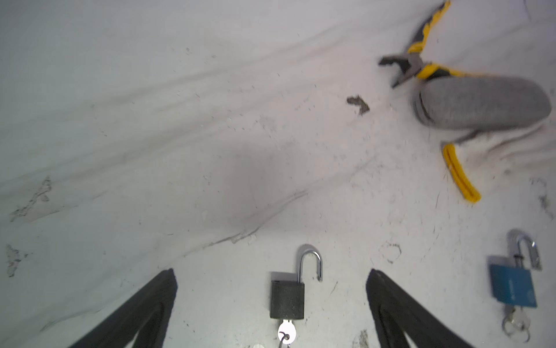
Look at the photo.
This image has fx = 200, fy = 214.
Input: Relative to my fingertips, how far to the side is the silver key located at (286, 333), in inches?
Output: right: 0.5 inches
Input: Report fingertip-to-black padlock located at (286, 300) range. Use inches.
Output: 4.2 inches
Input: Along the gripper's pointing direction, how far is the fingertip plane from the silver key located at (286, 333), in inches?
Output: 1.5 inches
